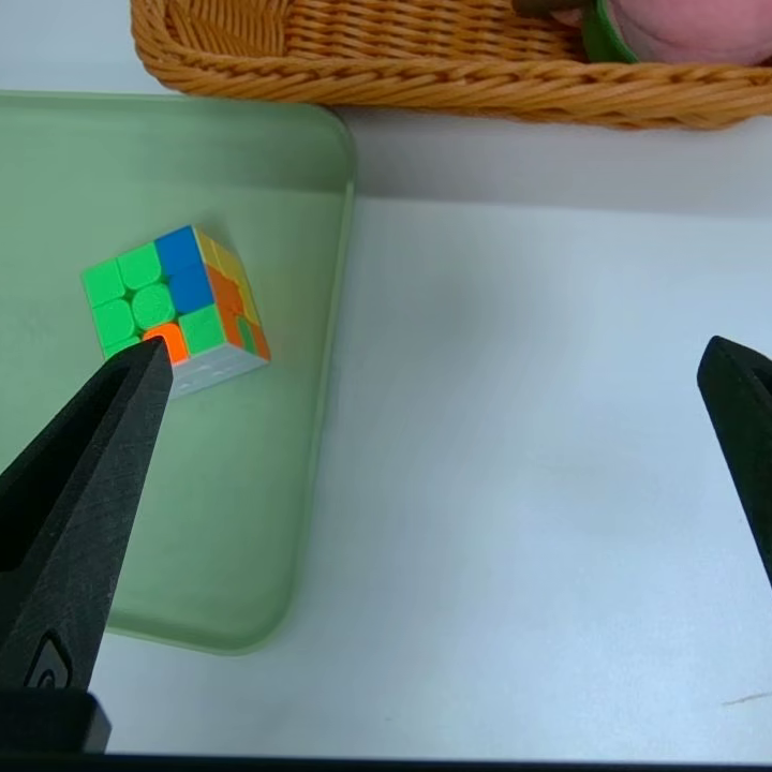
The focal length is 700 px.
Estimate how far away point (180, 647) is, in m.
0.328
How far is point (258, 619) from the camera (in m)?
0.328
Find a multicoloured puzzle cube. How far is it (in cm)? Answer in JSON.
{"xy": [168, 291], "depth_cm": 29.2}
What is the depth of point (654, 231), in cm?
31.8
